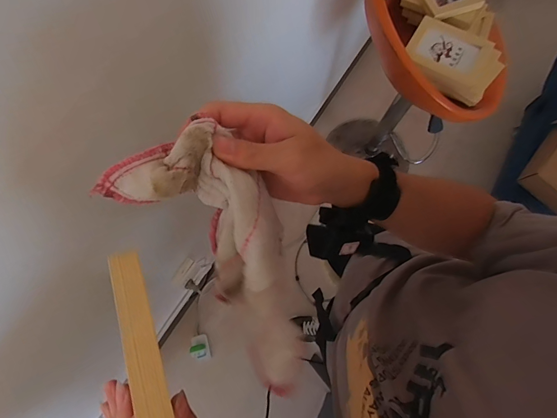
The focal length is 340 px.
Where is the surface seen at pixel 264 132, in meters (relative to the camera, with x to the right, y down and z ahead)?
(-0.010, -0.053, 0.235)

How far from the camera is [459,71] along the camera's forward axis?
0.716 metres

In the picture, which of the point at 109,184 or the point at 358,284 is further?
the point at 358,284

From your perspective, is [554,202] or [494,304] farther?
[554,202]

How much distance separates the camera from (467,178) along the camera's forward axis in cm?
158.3

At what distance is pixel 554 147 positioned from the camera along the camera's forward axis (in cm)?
112.1

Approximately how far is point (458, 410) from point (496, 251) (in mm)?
143

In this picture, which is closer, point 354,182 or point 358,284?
point 354,182

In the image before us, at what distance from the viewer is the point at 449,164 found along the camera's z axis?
148.8cm

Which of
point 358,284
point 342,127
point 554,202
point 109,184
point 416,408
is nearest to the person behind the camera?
point 109,184

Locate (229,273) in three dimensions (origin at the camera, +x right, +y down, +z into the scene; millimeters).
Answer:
(-38, 50, 265)

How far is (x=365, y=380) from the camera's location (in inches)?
12.60

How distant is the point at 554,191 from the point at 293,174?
1121 millimetres

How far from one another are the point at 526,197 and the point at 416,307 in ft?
3.882

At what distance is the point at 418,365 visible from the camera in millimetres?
274

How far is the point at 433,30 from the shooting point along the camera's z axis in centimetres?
73.7

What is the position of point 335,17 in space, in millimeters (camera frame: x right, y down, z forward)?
(180, -603, 1071)

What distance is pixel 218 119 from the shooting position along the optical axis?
22.5 cm

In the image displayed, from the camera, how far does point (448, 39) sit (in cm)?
73.8

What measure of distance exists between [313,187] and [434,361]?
0.158 m

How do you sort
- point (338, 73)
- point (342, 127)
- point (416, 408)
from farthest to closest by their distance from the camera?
point (342, 127) → point (338, 73) → point (416, 408)

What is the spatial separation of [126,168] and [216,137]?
0.188 ft

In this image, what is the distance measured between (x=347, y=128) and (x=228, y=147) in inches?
55.34
